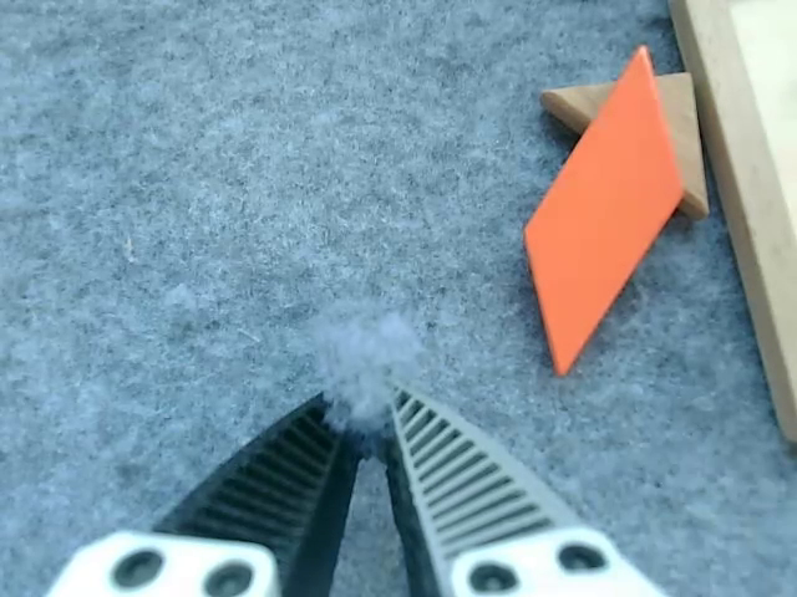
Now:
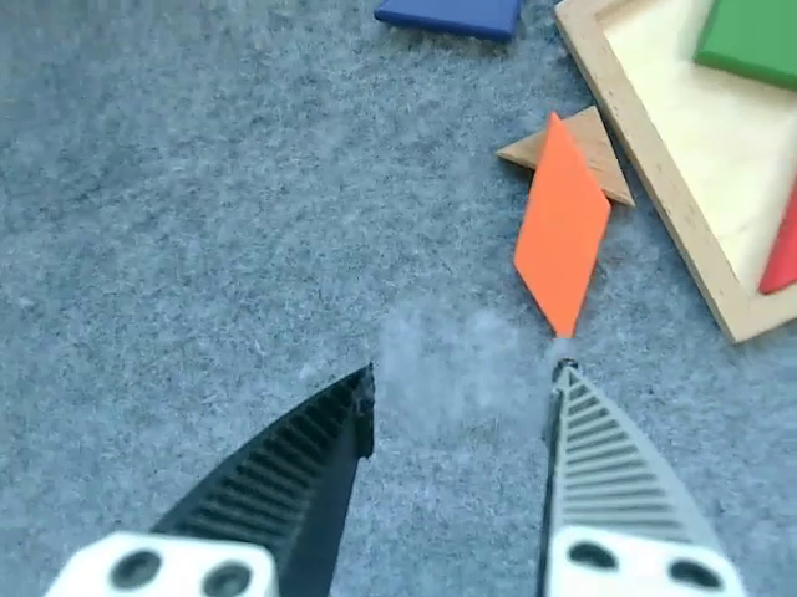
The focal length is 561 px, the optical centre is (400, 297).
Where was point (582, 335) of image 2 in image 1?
[583, 372]
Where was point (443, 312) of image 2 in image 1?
[402, 284]
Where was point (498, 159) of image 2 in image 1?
[542, 109]
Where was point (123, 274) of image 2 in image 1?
out of view
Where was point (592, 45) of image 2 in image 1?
[699, 4]
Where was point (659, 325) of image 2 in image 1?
[694, 391]
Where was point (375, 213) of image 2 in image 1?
[358, 127]
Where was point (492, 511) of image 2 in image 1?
out of view
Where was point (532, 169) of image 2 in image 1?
[580, 132]
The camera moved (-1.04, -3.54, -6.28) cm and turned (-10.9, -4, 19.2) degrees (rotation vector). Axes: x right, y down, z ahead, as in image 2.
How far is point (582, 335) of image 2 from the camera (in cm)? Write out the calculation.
Match in image 1: (583, 372)
Lens distortion: small
Without the rotation = (583, 372) rotated by (10.9, 4, -19.2) degrees = (625, 194)
Parallax in y = 194 - 335 = -141 px
Pixels from centre = 194 - 297 = -103 px
Depth = (focal length · move down - pixels from centre · move ahead) / parallax = (561 · (-3.54) - (-103) · (-6.28)) / (-141) = (-1985.94 - 646.84) / (-141) = -2632.78 / (-141) = 18.7 cm
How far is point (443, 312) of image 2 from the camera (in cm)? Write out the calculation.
Match in image 1: (402, 284)
Lens distortion: small
Without the rotation = (402, 284) rotated by (10.9, 4, -19.2) degrees = (419, 171)
Parallax in y = 171 - 312 = -141 px
Pixels from centre = 171 - 297 = -126 px
Depth = (focal length · move down - pixels from centre · move ahead) / parallax = (561 · (-3.54) - (-126) · (-6.28)) / (-141) = (-1985.94 - 791.28) / (-141) = -2777.22 / (-141) = 19.7 cm
